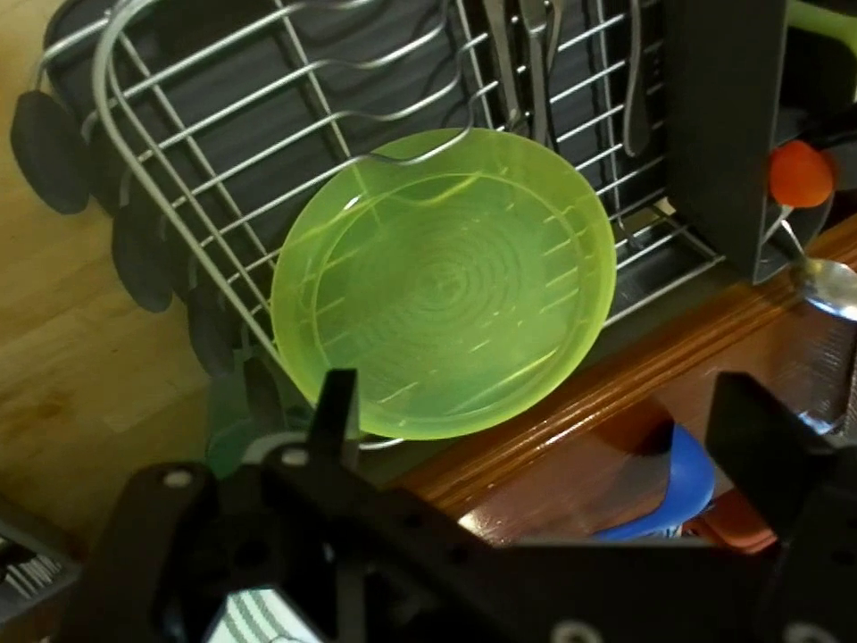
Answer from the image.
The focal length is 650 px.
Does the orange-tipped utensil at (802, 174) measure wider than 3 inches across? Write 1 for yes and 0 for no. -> 0
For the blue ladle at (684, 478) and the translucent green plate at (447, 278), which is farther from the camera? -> blue ladle
